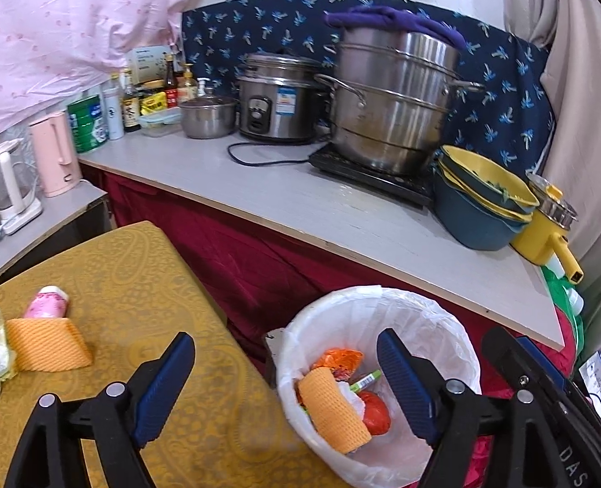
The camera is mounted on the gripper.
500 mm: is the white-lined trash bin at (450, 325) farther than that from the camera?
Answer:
No.
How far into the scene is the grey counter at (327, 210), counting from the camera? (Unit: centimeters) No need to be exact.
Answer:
48 cm.
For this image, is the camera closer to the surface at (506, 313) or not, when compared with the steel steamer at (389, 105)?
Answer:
Yes.
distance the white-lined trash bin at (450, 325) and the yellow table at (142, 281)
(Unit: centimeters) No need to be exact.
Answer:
43 cm.
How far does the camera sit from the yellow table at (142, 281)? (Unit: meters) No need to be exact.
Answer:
0.34 m.
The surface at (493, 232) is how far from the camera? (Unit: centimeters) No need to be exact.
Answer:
41 cm.
